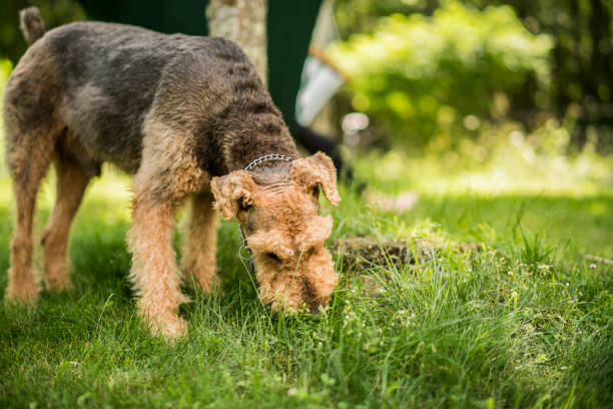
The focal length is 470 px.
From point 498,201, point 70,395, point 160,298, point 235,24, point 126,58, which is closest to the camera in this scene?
point 70,395

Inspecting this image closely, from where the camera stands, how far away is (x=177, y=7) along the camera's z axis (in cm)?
582

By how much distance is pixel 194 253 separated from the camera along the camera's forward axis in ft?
12.5

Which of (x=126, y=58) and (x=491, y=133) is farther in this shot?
(x=491, y=133)

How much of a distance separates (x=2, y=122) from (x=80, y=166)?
0.72 m

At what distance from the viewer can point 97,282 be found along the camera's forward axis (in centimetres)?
377

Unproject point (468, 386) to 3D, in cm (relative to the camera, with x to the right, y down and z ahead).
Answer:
(72, 81, 209)

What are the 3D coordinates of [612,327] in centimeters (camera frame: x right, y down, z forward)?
(167, 67, 255)

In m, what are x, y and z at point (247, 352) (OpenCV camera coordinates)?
(-0.31, 0.78, 2.46)

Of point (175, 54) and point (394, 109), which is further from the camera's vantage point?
point (394, 109)

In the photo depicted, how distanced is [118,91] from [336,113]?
15858 millimetres

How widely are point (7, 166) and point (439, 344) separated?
150 inches

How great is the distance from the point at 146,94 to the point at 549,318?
3005mm

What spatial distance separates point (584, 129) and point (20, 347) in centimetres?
1538

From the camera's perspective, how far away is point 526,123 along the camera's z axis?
15258 mm

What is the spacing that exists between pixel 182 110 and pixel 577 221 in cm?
549

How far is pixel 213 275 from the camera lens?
3.54m

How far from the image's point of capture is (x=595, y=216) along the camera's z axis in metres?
6.61

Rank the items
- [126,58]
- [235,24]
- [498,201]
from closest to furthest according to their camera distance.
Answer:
[126,58], [235,24], [498,201]

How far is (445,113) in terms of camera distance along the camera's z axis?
12.8 meters

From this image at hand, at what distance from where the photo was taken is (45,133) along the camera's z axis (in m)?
3.92

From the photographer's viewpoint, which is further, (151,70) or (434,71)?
(434,71)

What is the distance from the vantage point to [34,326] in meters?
3.04
